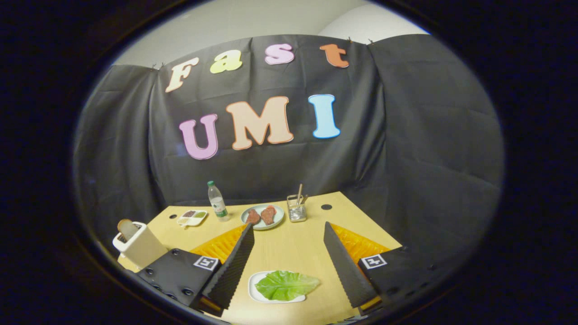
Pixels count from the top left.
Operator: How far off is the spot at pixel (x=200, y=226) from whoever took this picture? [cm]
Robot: 58.2
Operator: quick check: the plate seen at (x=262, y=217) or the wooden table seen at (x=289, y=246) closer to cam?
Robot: wooden table
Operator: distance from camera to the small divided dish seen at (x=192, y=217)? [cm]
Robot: 62.7
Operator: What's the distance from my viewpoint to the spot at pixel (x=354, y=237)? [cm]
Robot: 10.6
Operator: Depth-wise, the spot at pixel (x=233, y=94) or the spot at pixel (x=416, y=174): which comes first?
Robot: spot at pixel (x=416, y=174)
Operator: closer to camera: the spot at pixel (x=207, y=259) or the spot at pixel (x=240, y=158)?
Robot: spot at pixel (x=207, y=259)
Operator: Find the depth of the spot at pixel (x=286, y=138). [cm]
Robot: 87.5
